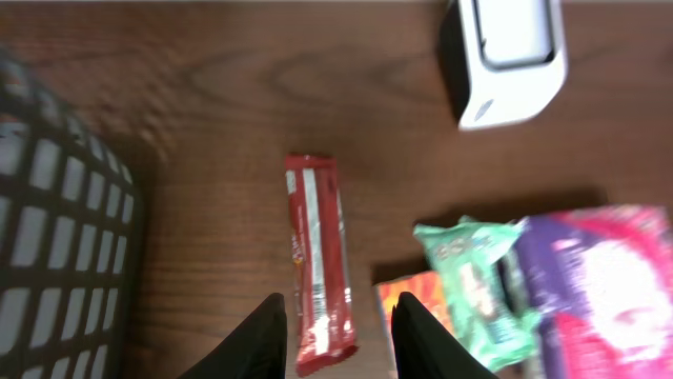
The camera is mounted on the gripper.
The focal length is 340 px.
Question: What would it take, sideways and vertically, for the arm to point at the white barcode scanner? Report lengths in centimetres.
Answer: right: 13.9 cm and up: 4.5 cm

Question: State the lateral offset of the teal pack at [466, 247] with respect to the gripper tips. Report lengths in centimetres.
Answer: right: 9.9 cm

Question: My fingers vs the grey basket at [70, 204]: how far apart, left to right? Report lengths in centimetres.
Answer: left: 15.1 cm

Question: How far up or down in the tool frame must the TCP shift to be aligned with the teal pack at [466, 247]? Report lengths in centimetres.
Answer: down: 8.4 cm

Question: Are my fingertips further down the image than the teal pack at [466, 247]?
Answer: yes

